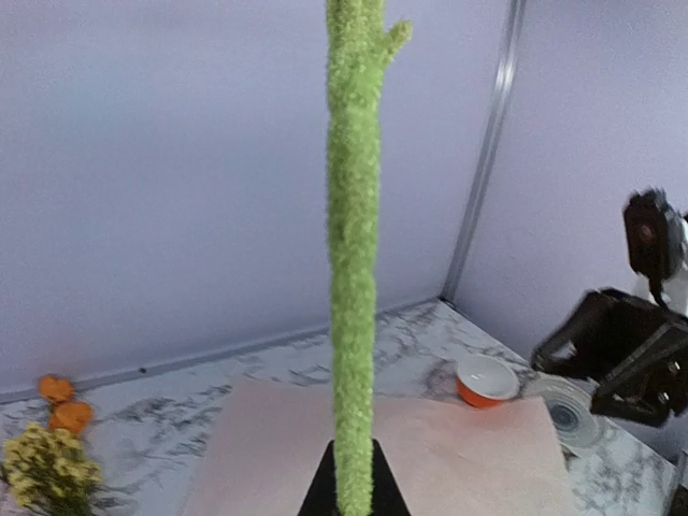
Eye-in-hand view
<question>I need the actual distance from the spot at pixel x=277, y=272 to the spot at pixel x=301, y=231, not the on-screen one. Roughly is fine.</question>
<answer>Around 83 mm, point to point.</answer>
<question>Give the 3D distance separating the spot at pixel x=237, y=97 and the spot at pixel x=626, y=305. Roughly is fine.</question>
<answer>The distance is about 511 mm.</answer>
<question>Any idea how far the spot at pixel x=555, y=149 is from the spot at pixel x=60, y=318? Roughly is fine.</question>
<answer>My estimate is 977 mm.</answer>
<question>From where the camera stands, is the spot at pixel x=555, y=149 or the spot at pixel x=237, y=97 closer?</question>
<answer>Closer: the spot at pixel x=237, y=97</answer>
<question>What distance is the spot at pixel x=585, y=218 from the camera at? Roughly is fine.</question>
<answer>Depth: 649 mm.</answer>
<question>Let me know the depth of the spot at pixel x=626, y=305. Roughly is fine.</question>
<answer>The depth is 197 mm.</answer>
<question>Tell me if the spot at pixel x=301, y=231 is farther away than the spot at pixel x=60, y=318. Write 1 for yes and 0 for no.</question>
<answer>1</answer>
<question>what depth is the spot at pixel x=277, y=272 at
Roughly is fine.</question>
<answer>630 mm.</answer>
